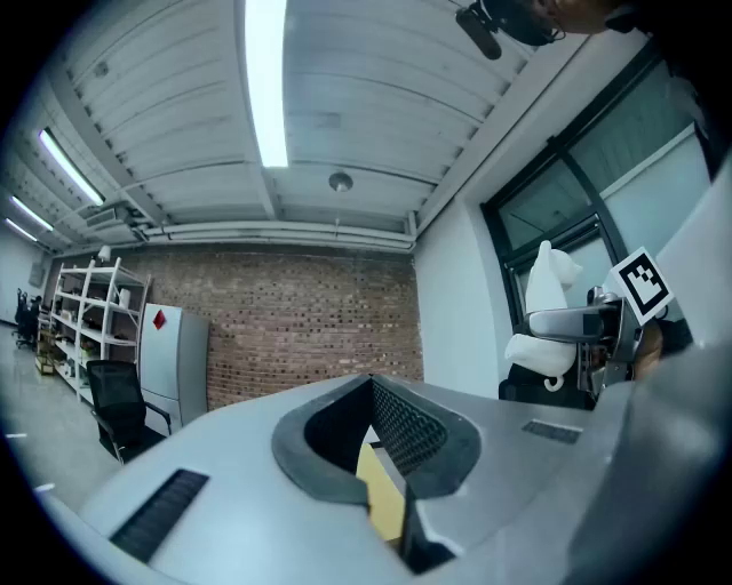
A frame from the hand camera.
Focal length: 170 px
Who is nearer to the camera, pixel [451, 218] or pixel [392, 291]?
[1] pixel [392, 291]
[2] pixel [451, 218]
[2] pixel [451, 218]
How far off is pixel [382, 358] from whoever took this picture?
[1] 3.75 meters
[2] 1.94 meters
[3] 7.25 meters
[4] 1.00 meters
[2] 1.94 meters
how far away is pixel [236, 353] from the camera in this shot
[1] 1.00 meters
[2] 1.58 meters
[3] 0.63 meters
[2] 1.58 meters
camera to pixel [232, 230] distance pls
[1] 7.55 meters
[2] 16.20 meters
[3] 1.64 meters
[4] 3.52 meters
[3] 1.64 meters
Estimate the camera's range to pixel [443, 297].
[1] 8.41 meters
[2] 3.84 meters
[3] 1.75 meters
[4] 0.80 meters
[3] 1.75 meters
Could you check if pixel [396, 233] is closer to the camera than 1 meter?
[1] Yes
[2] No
[2] No
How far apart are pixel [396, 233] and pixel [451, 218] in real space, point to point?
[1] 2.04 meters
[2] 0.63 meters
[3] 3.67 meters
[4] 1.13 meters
[2] 0.63 meters
